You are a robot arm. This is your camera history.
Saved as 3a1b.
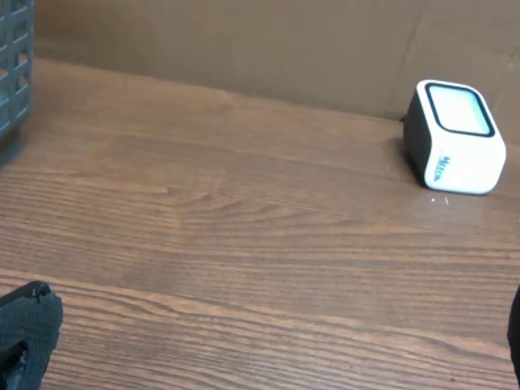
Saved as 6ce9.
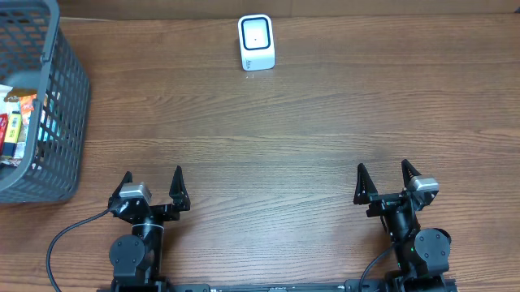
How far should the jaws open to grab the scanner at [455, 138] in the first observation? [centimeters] 11.4
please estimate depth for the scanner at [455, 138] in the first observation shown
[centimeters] 46.1
